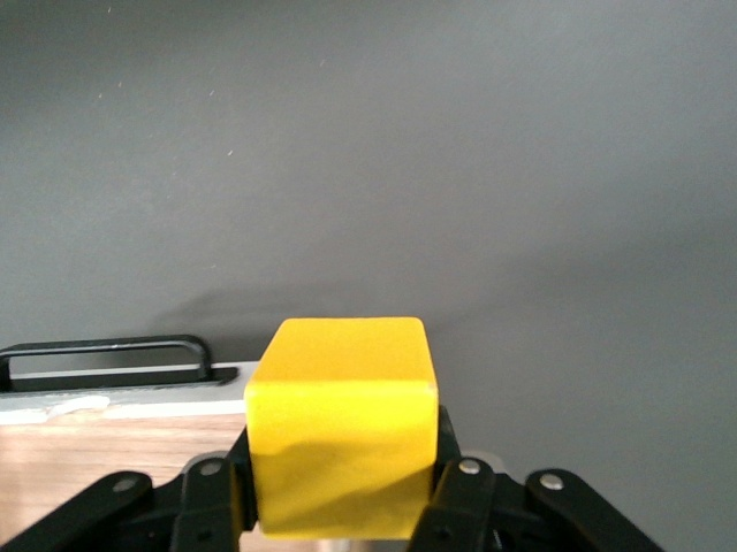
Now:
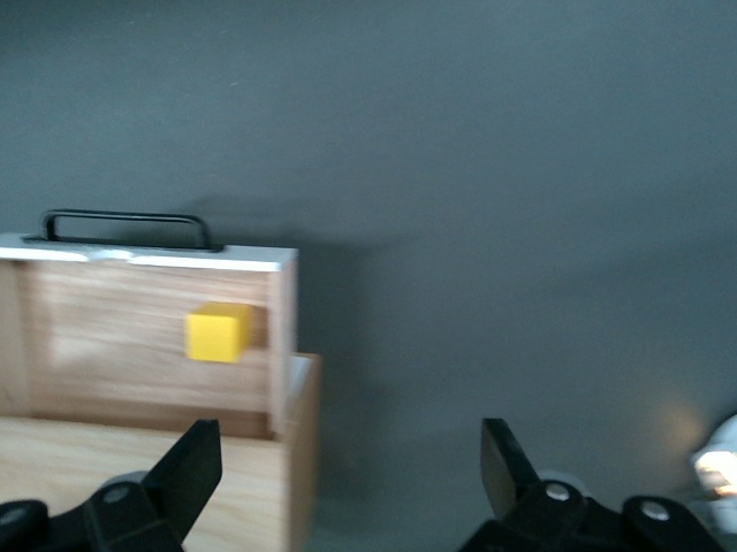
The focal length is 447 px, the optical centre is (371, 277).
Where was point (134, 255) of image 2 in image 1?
[110, 404]
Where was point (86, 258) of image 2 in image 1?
[47, 416]
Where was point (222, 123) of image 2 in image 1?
[220, 202]
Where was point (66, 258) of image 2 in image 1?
[20, 419]
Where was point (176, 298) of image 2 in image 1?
[179, 440]
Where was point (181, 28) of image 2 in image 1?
[160, 94]
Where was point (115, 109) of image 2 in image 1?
[88, 201]
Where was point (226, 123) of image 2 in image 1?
[224, 202]
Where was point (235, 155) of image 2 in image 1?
[239, 239]
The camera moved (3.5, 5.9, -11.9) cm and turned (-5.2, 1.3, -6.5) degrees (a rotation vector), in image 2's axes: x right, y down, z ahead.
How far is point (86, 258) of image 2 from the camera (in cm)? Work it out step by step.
In image 1: (47, 416)
Lens distortion: small
With the camera's turn undone = (47, 416) rotated by (5.2, -1.3, 6.5) degrees = (27, 337)
Parallax in y = 337 - 258 = 79 px
Pixels from centre = 337 - 277 = 60 px
Depth = (focal length * move down - pixels from centre * move ahead) / parallax = (447 * 5.9 - 60 * (-11.9)) / 79 = (2637.3 - (-714)) / 79 = 3351.3 / 79 = 42.4 cm
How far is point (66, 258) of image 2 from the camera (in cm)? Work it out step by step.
In image 1: (20, 419)
Lens distortion: small
With the camera's turn undone = (20, 419) rotated by (5.2, -1.3, 6.5) degrees = (-1, 337)
Parallax in y = 337 - 258 = 79 px
Pixels from centre = 337 - 277 = 60 px
Depth = (focal length * move down - pixels from centre * move ahead) / parallax = (447 * 5.9 - 60 * (-11.9)) / 79 = (2637.3 - (-714)) / 79 = 3351.3 / 79 = 42.4 cm
